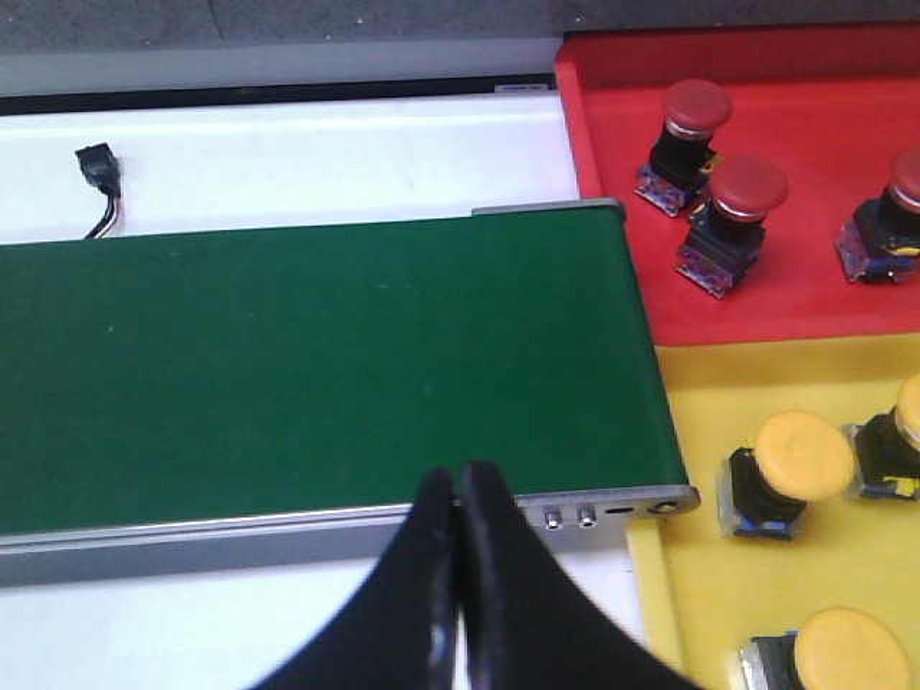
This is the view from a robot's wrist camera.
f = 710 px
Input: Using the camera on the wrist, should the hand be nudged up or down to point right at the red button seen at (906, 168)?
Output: up
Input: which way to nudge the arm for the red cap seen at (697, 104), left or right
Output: right
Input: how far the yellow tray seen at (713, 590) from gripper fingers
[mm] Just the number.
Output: 255
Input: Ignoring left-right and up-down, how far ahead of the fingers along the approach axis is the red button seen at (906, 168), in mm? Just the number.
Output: 269
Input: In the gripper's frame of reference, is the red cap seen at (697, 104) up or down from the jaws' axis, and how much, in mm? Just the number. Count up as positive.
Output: +49
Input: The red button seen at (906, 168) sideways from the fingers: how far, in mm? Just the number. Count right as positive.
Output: +222
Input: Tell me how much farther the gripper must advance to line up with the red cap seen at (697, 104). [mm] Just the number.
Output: 311
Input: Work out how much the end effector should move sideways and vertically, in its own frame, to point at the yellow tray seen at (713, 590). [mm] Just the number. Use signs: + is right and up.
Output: [+114, -155]
